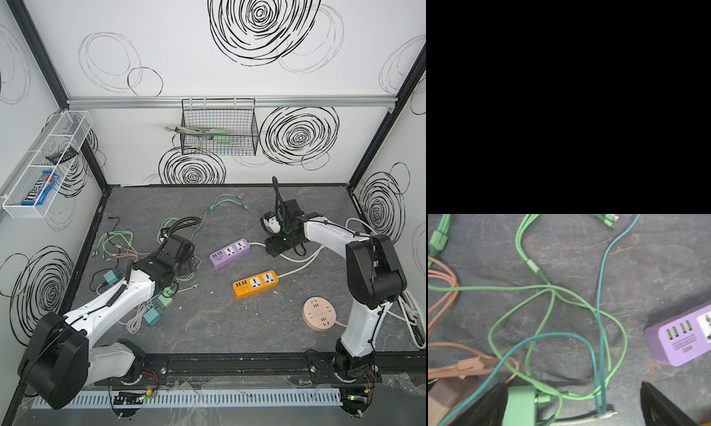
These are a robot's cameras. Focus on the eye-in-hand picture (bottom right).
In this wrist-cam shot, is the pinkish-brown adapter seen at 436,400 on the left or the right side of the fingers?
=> Left.
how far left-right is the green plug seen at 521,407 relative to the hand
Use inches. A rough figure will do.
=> Left by 2 inches.
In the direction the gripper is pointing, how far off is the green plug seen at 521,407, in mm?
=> 33 millimetres.
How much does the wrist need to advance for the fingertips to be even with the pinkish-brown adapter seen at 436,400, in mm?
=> 25 millimetres.
